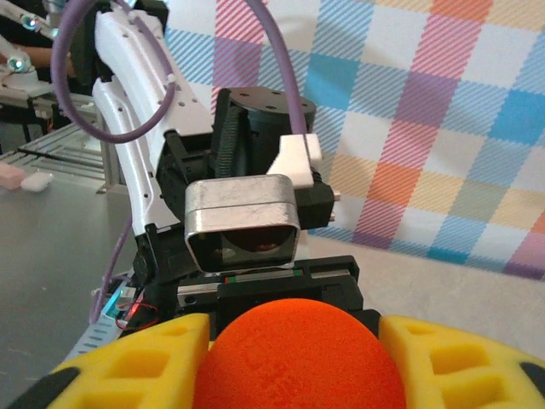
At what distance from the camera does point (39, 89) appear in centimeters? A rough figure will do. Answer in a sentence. I'd estimate 118 centimetres.
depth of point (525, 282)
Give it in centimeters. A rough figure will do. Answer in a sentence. It's roughly 67 centimetres from the lens.
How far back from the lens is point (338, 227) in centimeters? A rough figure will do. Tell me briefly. Approximately 76 centimetres.
